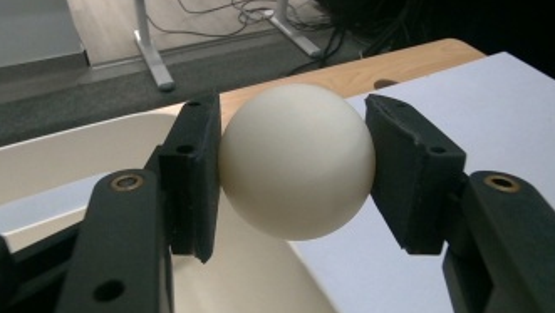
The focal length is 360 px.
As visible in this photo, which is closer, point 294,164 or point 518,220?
point 518,220

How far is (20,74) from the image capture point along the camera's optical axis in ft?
4.790

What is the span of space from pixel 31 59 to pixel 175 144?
1.756 m

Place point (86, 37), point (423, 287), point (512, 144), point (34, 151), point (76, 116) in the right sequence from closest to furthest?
1. point (34, 151)
2. point (423, 287)
3. point (512, 144)
4. point (76, 116)
5. point (86, 37)

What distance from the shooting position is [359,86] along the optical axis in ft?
1.841

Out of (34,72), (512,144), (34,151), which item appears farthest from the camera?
(34,72)

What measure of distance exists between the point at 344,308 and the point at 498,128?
0.353 m

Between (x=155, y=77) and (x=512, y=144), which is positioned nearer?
(x=512, y=144)

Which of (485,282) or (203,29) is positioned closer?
(485,282)

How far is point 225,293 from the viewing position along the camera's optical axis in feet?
0.903

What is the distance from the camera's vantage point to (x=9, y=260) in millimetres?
61

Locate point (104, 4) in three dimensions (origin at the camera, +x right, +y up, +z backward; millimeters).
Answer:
(-998, 881, -2053)

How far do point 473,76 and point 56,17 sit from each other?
1.532m

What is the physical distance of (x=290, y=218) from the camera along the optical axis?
0.330 ft

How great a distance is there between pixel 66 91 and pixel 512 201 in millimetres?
1670

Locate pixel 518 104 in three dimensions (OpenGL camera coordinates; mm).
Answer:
(351, 76, -533)

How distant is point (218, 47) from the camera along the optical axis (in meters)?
1.843

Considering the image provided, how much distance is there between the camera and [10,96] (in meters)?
1.384

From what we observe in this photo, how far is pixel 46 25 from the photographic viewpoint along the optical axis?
1422mm

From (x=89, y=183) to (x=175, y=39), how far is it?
1.671m

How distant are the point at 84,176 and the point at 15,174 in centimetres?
3.4

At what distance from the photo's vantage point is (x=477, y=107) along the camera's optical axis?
0.518 meters

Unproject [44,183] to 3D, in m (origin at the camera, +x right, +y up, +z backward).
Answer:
(-0.132, -0.015, -0.201)
